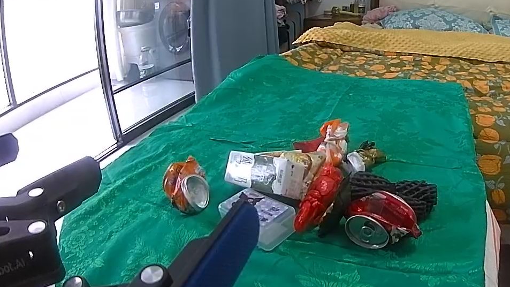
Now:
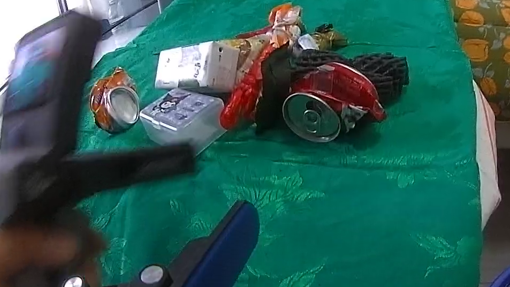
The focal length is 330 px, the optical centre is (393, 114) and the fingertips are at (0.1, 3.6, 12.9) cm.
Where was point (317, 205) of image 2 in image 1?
out of view
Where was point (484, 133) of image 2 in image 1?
[491, 246]
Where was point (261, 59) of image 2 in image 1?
[321, 175]
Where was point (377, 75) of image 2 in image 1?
[414, 199]
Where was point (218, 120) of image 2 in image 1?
[292, 226]
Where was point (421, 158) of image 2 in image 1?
[445, 265]
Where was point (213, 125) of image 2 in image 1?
[286, 227]
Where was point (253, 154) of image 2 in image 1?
[319, 253]
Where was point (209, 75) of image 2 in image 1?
[283, 186]
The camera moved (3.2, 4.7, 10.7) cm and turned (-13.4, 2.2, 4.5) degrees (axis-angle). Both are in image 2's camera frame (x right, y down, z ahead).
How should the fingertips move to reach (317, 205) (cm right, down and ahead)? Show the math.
In image 1: out of view, so can't triangulate
Depth by eye ≈ 22.3 cm
Right of the camera ≈ -5.3 cm
Down from the camera ≈ 6.4 cm
Offset = (right, down, depth) - fingertips = (-5.3, 6.4, 22.3) - (0.1, 3.6, 12.9) = (-5.4, 2.8, 9.4) cm
Between the fingers? no
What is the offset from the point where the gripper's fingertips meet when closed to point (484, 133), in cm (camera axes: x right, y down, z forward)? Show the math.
In image 1: (491, 246)
Lens distortion: too large to triangulate
Depth by eye ≈ 29.8 cm
Right of the camera ≈ 8.5 cm
Down from the camera ≈ 1.7 cm
Offset = (right, down, depth) - fingertips = (8.5, 1.7, 29.8) - (0.1, 3.6, 12.9) = (8.4, -1.9, 16.9) cm
Between the fingers? no
